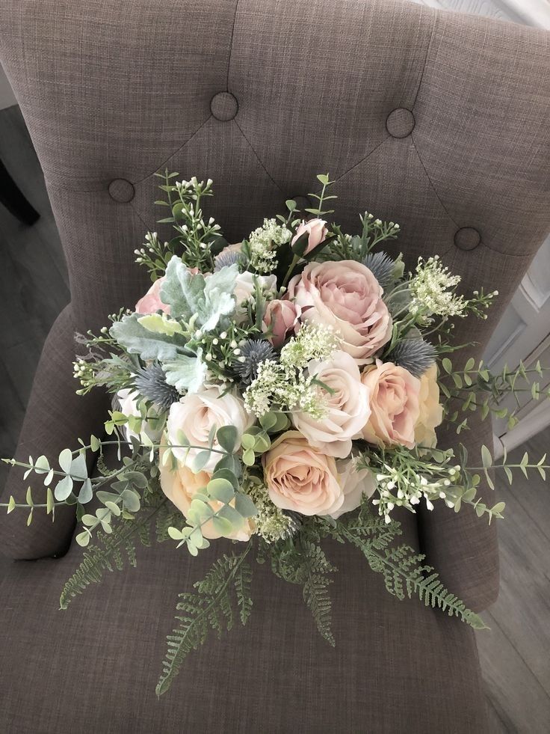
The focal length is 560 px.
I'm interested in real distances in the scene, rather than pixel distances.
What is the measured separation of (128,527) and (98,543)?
27cm

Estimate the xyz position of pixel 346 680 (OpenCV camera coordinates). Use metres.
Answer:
(0.09, 0.42, 0.75)

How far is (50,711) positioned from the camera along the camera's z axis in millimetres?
716

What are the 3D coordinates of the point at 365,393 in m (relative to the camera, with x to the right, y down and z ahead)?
(0.07, 0.02, 0.44)

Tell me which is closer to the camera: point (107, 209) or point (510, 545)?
point (107, 209)

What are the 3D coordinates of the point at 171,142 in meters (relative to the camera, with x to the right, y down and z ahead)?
(-0.12, -0.25, 0.62)

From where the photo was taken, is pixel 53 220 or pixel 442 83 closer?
pixel 442 83

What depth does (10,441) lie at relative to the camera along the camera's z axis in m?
1.29

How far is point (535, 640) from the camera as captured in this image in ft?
3.90

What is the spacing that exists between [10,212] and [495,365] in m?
1.26

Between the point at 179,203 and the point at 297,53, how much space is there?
198mm

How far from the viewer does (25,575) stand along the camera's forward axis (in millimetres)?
799

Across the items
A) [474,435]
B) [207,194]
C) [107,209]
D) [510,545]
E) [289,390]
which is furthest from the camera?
[510,545]

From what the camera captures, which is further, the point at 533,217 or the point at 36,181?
the point at 36,181

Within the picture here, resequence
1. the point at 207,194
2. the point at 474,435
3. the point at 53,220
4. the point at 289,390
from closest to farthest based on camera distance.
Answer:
the point at 289,390 < the point at 207,194 < the point at 474,435 < the point at 53,220

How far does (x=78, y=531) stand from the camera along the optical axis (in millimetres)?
831

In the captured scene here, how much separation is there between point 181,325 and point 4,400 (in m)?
1.05

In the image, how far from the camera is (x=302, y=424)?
46cm

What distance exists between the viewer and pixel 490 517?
2.19ft

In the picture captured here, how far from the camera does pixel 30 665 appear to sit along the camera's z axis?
0.73 metres

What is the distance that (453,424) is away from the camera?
31.9 inches

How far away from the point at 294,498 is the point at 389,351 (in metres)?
0.16

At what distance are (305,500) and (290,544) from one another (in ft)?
0.40
